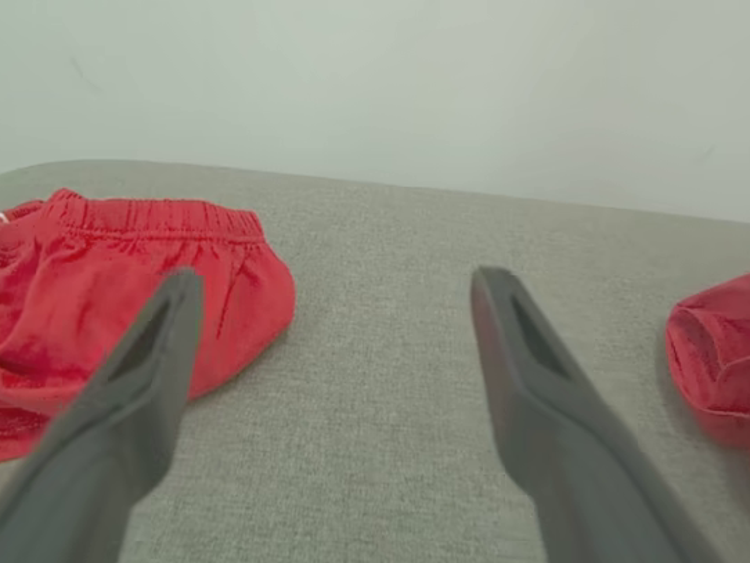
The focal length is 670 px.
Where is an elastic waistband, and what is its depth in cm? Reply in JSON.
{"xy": [140, 219], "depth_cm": 27.1}
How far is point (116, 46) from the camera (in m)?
0.612
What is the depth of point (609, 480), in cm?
7.2
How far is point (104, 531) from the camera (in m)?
0.074
